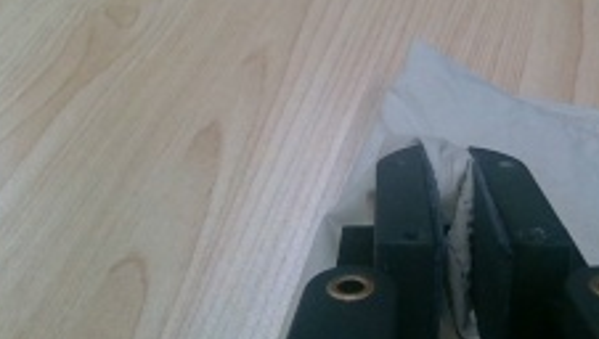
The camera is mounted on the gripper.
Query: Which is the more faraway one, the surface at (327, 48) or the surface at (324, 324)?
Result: The surface at (327, 48)
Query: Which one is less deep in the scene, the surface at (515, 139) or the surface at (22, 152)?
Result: The surface at (515, 139)
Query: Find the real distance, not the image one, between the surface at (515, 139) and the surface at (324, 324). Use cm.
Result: Roughly 12.5 cm
